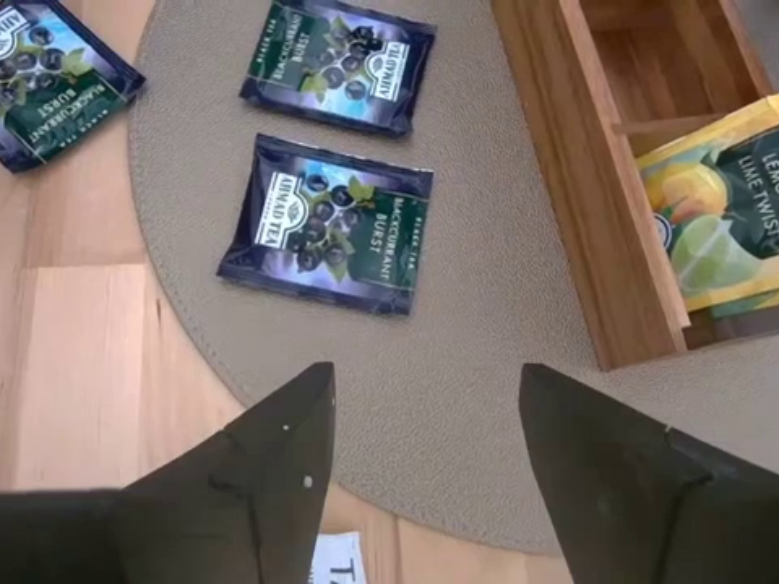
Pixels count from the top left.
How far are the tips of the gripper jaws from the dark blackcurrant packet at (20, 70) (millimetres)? 223 mm.
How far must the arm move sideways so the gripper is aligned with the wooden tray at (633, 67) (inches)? 4.2 in to the right.
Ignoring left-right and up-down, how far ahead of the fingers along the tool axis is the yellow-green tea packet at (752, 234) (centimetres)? 7.8 cm.
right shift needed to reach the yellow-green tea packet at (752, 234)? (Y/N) Y.
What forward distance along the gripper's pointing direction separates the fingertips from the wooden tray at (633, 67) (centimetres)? 17.7 cm.
